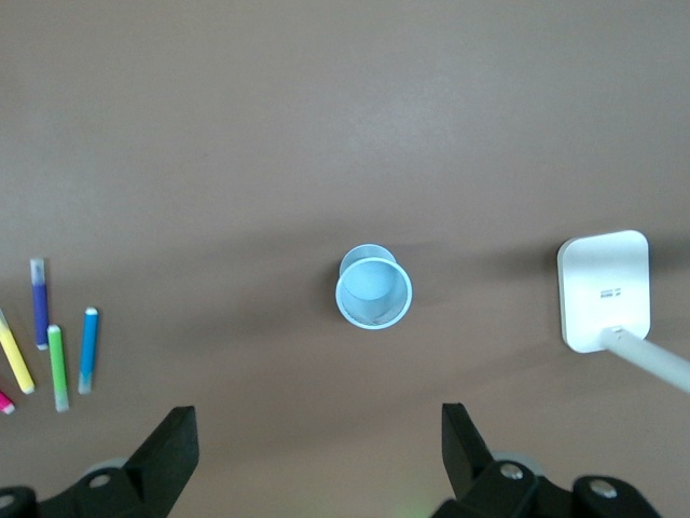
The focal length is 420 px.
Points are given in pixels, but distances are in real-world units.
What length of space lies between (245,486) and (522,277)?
1.746ft

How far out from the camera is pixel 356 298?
0.579 m

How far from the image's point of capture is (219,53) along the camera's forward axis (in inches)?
20.86

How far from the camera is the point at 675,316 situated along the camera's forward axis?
599mm

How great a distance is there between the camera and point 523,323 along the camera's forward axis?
1.975 ft

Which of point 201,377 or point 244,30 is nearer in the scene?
point 244,30

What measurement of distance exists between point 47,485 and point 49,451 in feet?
0.197

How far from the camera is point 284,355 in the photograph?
612 mm

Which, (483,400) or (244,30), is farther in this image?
(483,400)

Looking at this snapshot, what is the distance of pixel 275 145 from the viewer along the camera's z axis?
553mm

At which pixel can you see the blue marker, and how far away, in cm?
(88, 349), 60.0 cm

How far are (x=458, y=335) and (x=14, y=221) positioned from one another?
64.4 cm

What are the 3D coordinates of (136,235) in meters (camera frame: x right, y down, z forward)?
(-0.293, -0.035, 0.577)

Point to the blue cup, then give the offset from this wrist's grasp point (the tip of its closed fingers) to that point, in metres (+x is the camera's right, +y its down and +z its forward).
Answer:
(372, 286), offset (0.045, -0.024, 0.415)

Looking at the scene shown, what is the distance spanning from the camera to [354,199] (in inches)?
22.31

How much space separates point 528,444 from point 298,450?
0.358 meters

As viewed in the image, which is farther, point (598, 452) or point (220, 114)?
point (598, 452)

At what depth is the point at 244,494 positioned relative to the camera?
0.660 metres

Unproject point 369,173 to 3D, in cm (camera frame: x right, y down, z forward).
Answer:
(2.9, -11.7, 56.0)
